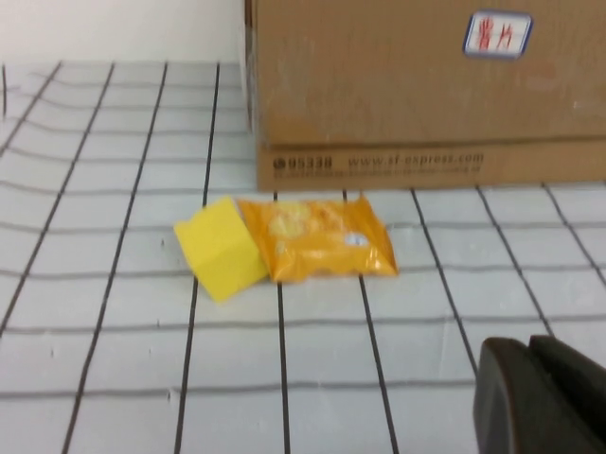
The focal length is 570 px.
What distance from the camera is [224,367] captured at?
292 mm

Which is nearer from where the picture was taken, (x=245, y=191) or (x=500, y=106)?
(x=500, y=106)

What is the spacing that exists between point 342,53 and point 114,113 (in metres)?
0.237

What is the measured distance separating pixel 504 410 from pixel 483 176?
33.9 centimetres

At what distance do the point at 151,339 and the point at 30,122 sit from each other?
0.850 feet

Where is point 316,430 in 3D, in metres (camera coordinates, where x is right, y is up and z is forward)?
(0.008, -0.091, 0.267)

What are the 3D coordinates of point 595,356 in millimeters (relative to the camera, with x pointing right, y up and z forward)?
(157, -65, 306)

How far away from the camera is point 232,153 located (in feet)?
1.460

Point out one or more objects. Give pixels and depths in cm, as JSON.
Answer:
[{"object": "small orange packet", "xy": [318, 239], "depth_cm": 32.8}, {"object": "bench", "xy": [114, 360], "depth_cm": 29.3}, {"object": "yellow block", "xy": [220, 249], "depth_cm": 30.6}]

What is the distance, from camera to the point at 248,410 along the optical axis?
27.3cm

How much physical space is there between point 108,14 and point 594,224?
44.4cm

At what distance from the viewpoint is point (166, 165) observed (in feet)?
1.412

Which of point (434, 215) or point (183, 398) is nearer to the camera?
point (183, 398)

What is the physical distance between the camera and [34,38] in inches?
20.98

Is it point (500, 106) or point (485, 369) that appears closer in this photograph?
point (485, 369)

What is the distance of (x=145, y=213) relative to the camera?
385mm

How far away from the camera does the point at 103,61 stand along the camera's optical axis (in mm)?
556

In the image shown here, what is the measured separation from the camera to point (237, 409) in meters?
0.274
